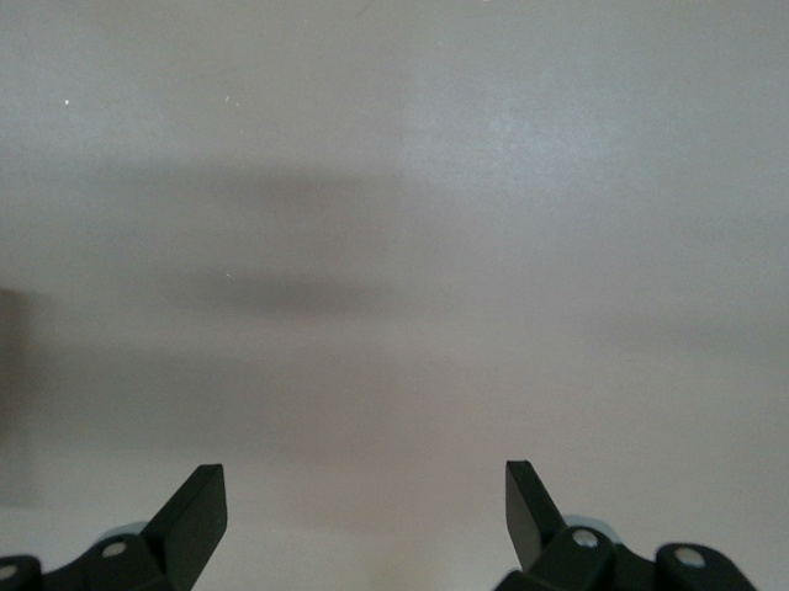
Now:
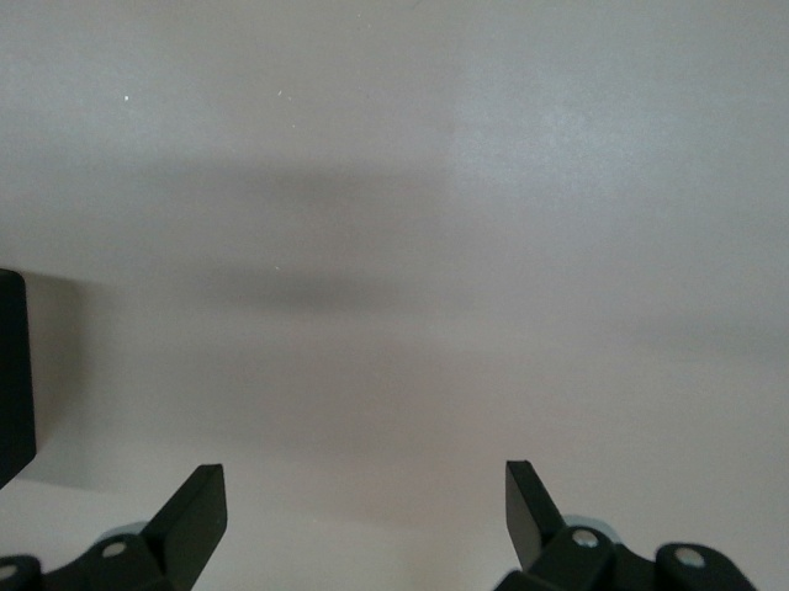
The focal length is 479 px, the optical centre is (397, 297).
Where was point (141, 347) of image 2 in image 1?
[88, 358]
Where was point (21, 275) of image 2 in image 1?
out of view
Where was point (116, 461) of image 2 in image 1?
[64, 476]
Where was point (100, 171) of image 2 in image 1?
[40, 177]
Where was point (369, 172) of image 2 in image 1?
[319, 178]
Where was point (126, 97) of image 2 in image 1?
[66, 101]
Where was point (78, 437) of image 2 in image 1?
[22, 453]
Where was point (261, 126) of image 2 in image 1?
[209, 131]
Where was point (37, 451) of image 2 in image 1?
out of view
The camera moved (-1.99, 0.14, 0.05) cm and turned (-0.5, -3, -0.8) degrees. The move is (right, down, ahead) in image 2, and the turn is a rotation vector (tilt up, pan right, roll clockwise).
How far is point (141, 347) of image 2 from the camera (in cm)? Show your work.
Match in image 1: (88, 358)
Lens distortion: small
Corrected for the turn = (88, 358) rotated by (0.5, 3, 0.8) degrees = (122, 348)
Disparity in x = 122 - 141 = -19 px
Pixels from centre = 122 - 397 = -275 px
Depth = (focal length * move right - pixels from centre * move ahead) / disparity = (479 * (-1.99) - (-275) * 0.05) / (-19) = (-953.21 - (-13.75)) / (-19) = -939.46 / (-19) = 49.4 cm
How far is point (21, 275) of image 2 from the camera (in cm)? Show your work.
Match in image 1: out of view, so can't triangulate
Depth ≈ 47.3 cm
